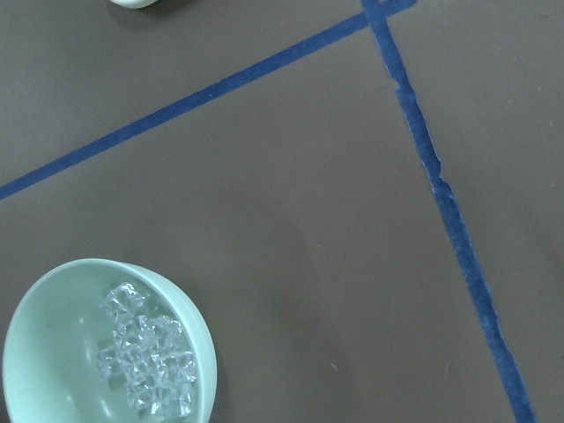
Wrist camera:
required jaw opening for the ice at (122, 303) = 2.5 centimeters
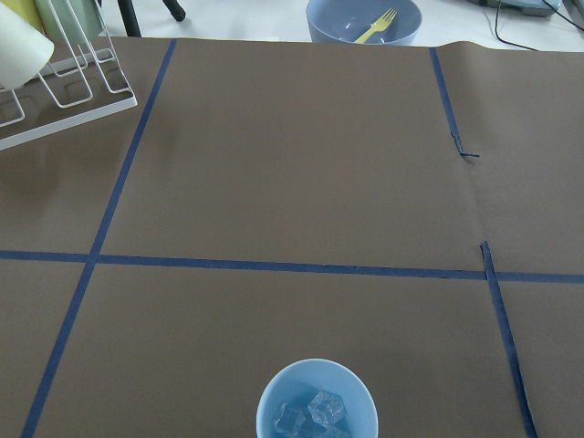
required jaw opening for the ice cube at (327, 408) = 2.6 centimeters
